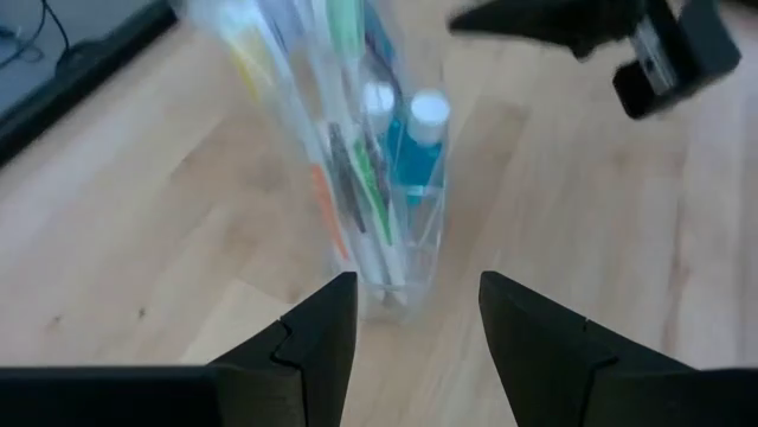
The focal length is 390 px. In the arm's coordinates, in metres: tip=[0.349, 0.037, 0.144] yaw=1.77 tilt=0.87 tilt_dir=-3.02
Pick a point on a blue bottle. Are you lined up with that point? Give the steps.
Blue bottle: pixel (417, 150)
Going straight down, the gripper lands at: (377, 366)
Error right in the picture: about 0.017 m
Error up in the picture: about 0.111 m
Picture right, in the arm's axes = (cos(yaw), sin(yaw)) = (cos(1.77), sin(1.77)) = (-0.198, 0.980)
Picture up, in the arm's axes = (-sin(yaw), cos(yaw)) = (-0.980, -0.198)
Move = error right * picture right + error up * picture up = 0.017 * (-0.198, 0.980) + 0.111 * (-0.980, -0.198) = (-0.112, -0.005) m
Goal = tip + move = (0.349, 0.037) + (-0.112, -0.005) = (0.237, 0.032) m
Length of the move = sqrt((-0.112)^2 + (-0.005)^2) = 0.112 m
Lined up (within 0.02 m)? 0.112 >= 0.02, so no
